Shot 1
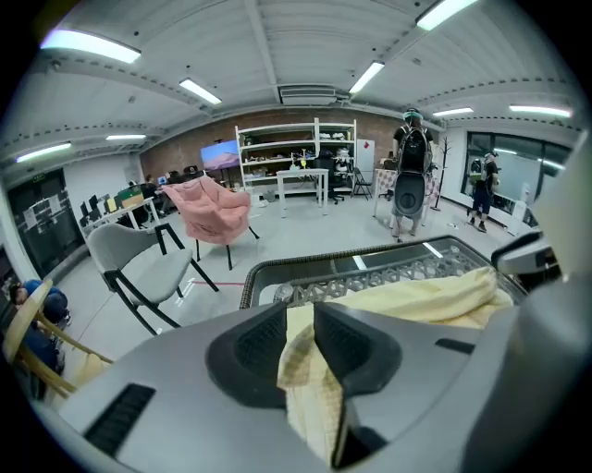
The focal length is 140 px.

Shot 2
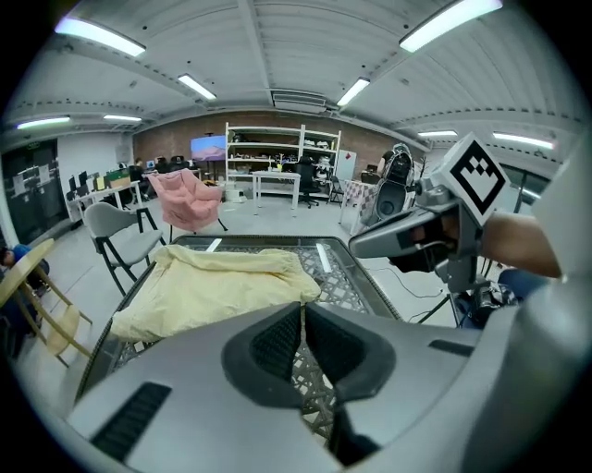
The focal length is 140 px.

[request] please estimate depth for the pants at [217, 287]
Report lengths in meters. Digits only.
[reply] 0.25
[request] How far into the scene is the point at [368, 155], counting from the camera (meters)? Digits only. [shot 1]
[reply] 3.16
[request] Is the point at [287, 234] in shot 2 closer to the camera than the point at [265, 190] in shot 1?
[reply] Yes
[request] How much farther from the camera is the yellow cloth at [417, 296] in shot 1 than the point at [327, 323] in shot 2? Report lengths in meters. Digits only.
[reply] 0.08
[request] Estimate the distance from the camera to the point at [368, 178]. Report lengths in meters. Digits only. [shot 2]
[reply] 2.98
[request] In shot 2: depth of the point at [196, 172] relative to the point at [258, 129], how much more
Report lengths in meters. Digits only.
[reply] 0.47
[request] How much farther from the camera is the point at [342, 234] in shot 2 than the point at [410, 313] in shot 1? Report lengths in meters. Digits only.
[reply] 1.98
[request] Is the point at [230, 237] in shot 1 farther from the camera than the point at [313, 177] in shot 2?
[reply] No
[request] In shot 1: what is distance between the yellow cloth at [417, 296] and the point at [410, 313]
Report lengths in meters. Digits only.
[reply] 0.04
